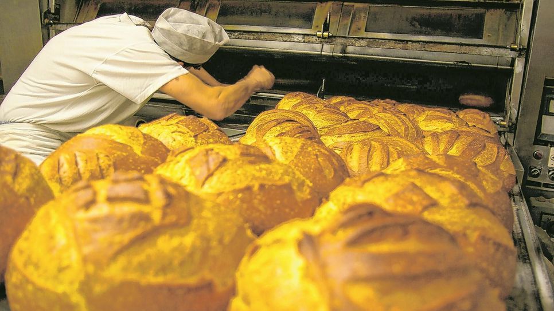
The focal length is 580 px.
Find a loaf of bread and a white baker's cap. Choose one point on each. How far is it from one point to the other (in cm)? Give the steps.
Loaf of bread: pixel (437, 211), depth ≈ 94.1 cm
White baker's cap: pixel (188, 35), depth ≈ 212.7 cm
Offset in the image plane ≈ 78.8 cm
Depth offset = 212.7 − 94.1 = 118.6 cm
Straight-line distance = √(offset in the image plane² + depth offset²) = √(78.8² + 118.6²) = 142.4 cm
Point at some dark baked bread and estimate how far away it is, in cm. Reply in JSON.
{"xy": [101, 156], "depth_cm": 106.9}
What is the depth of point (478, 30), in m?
2.612
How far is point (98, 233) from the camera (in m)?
0.850
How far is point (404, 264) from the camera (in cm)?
80.4
